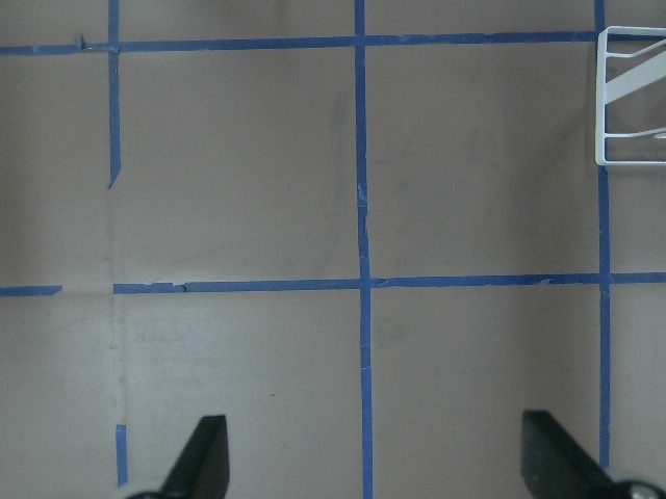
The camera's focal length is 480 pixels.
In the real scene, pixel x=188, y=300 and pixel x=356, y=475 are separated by 24.1 cm, point to point.
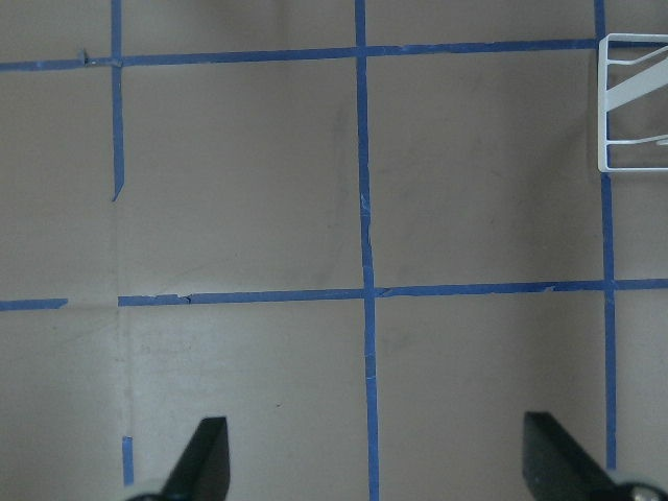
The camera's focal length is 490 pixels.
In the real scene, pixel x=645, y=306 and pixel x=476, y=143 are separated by 23.2 cm, point to point.
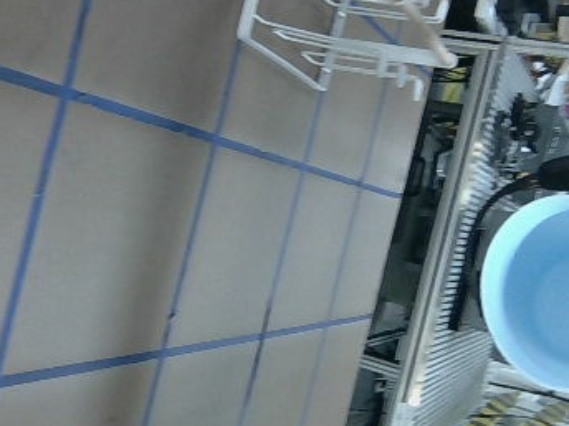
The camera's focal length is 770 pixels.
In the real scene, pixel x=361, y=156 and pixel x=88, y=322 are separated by 63.9 cm, point to point.
